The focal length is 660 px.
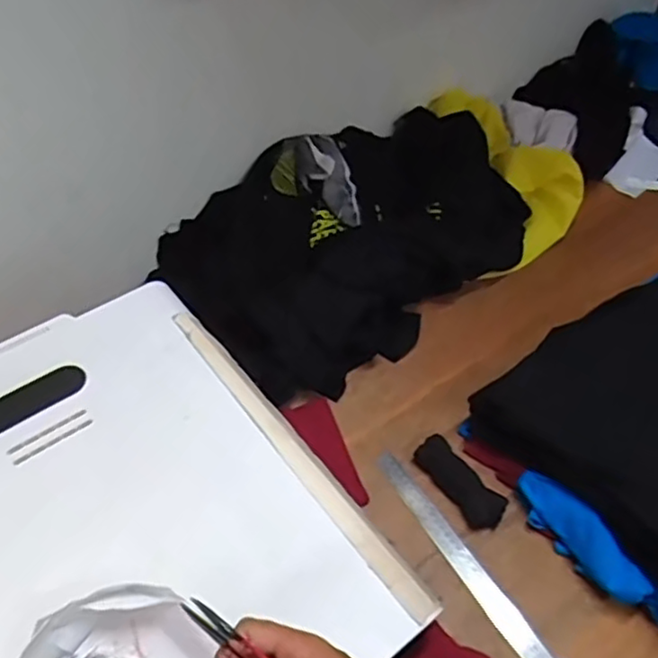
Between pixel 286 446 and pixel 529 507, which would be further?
pixel 529 507

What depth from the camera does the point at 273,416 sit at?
27.27 inches

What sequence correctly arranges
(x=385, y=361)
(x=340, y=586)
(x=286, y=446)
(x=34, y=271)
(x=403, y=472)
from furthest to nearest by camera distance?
(x=34, y=271) → (x=385, y=361) → (x=403, y=472) → (x=286, y=446) → (x=340, y=586)

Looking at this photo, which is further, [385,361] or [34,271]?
[34,271]

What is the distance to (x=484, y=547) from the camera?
0.785 meters

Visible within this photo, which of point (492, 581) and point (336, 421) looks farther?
point (336, 421)

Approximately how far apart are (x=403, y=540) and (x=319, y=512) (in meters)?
0.203

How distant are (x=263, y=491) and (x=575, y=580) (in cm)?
38.7

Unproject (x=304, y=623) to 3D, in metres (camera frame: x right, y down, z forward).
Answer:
(-0.022, 0.258, 0.577)

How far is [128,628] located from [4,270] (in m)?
0.714

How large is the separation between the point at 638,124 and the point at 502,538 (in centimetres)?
90.1

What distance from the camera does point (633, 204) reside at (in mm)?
1202

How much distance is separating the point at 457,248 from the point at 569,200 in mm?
209

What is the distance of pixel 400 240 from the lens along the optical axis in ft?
3.202

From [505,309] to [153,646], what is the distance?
0.712 m

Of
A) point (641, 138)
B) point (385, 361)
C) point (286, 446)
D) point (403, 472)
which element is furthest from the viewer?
point (641, 138)

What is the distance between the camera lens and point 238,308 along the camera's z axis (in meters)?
0.883

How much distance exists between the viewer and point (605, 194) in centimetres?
119.1

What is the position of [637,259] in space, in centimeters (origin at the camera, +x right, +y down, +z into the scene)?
(52.0, -11.7, 110.9)

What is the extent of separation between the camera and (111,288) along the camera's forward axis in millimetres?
1052

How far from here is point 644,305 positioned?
3.417 ft

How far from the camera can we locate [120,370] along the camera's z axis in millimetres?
715

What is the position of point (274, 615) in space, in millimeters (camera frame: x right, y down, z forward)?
(-48, 254, 584)
